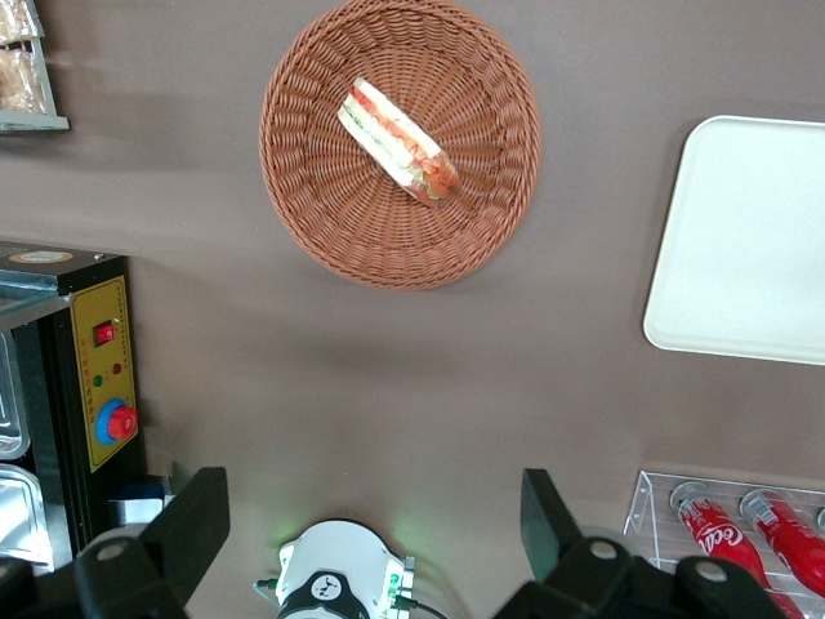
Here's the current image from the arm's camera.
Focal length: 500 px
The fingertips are 46 centimeters off the table.
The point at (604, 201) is 0 centimeters above the table.
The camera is 60 centimeters above the table.
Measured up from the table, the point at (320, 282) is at 0 centimeters.
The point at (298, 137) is 2 centimeters above the table.
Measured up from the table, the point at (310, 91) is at 2 centimeters.
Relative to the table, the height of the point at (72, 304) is 10 centimeters.
